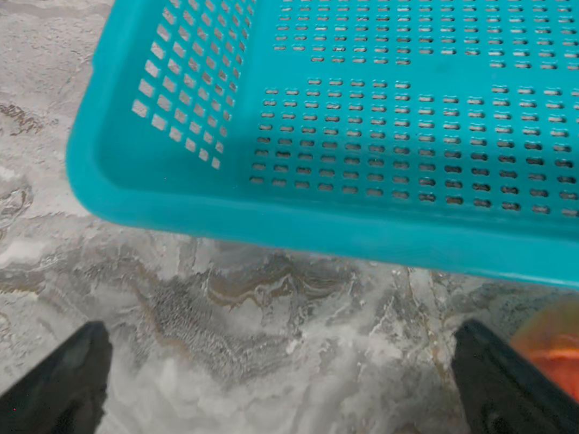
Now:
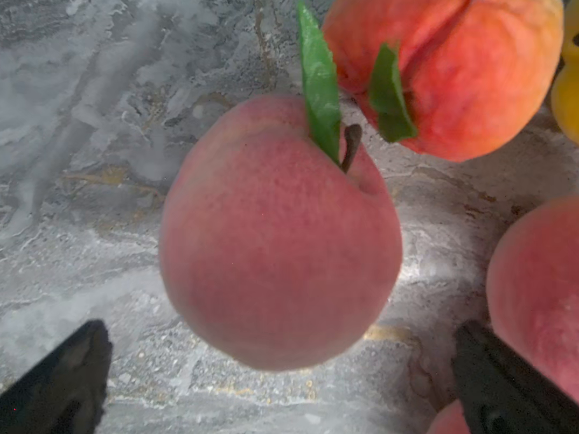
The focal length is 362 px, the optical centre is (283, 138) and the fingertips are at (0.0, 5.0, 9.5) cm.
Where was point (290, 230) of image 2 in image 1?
out of view
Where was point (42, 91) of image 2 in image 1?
[268, 423]
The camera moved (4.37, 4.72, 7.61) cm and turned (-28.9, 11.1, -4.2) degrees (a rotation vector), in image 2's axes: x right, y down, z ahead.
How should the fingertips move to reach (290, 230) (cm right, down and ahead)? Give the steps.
In image 1: out of view, so can't triangulate
Depth by eye ≈ 8.9 cm
Right of the camera ≈ 0.2 cm
Down from the camera ≈ 2.1 cm
Offset = (right, down, depth) - fingertips = (0.2, 2.1, 8.9) - (0.0, 5.0, 9.5) = (0.2, -2.9, -0.6) cm
Would the fingertips close on that exact spot? no
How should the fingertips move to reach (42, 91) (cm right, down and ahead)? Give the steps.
In image 1: (268, 423)
Lens distortion: small
Corrected for the turn = (268, 423) rotated by (28.9, -11.1, 4.2) degrees = (194, 197)
Disparity in x = 194 - 42 = 152 px
Pixels from centre = 194 - 283 = -89 px
Depth = (focal length * move right - pixels from centre * move ahead) / disparity = (362 * 4.37 - (-89) * 7.61) / 152 = (1581.94 - (-677.29)) / 152 = 2259.23 / 152 = 14.9 cm
Right of the camera = (x - centre x) * depth / focal length = (42 - 283) * 14.9 / 362 = -9.9 cm
Down from the camera = (y - centre y) * depth / focal length = (91 - 138) * 14.9 / 362 = -1.9 cm
Offset = (right, down, depth) - fingertips = (-9.9, -1.9, 14.9) - (0.0, 5.0, 9.5) = (-9.9, -6.9, 5.4) cm
Would the fingertips close on that exact spot? no
